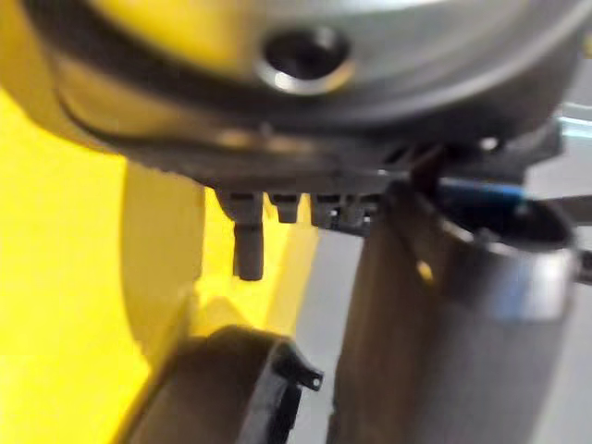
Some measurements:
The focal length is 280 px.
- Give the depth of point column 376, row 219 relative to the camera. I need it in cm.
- 6.4 cm
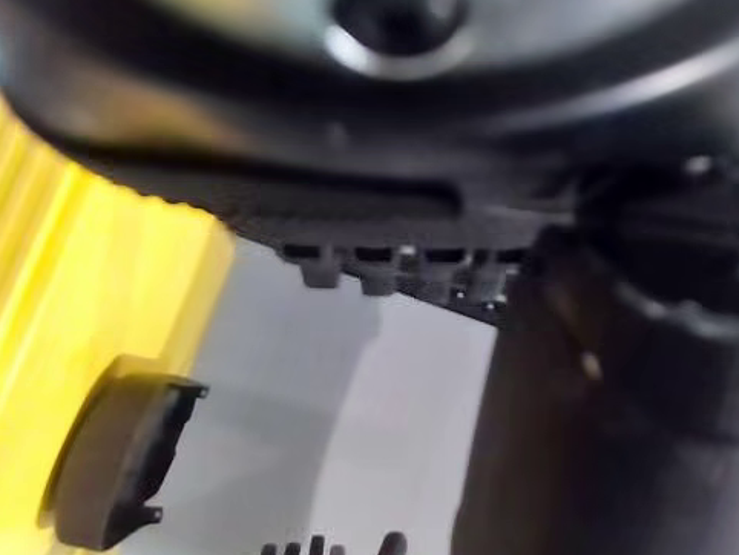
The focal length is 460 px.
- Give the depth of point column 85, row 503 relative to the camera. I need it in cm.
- 32.8 cm
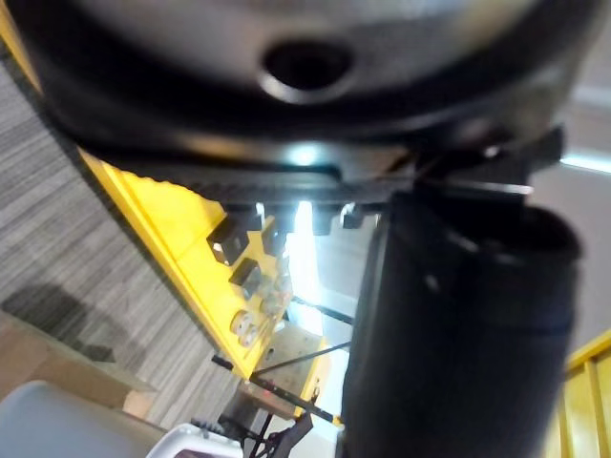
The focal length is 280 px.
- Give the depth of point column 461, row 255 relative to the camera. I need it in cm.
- 3.9 cm
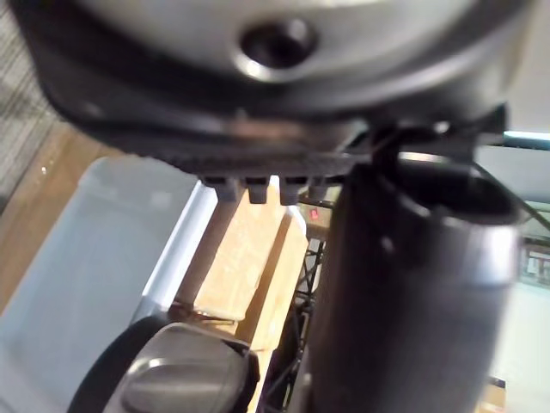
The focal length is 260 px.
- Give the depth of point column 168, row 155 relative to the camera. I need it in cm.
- 6.1 cm
